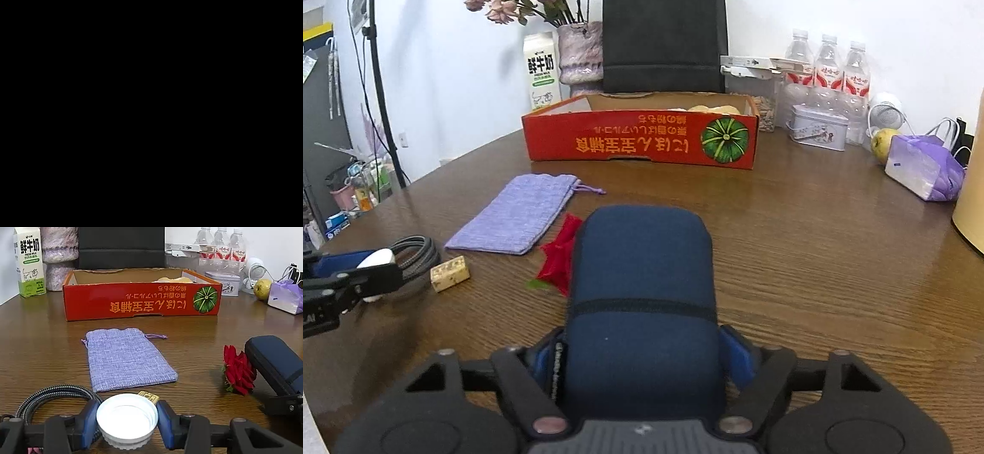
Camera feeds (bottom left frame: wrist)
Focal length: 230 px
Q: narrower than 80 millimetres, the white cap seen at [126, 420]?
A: Yes
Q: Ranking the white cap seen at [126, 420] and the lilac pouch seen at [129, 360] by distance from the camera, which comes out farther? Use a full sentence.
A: Of the two, the white cap seen at [126, 420] and the lilac pouch seen at [129, 360], the farther is the lilac pouch.
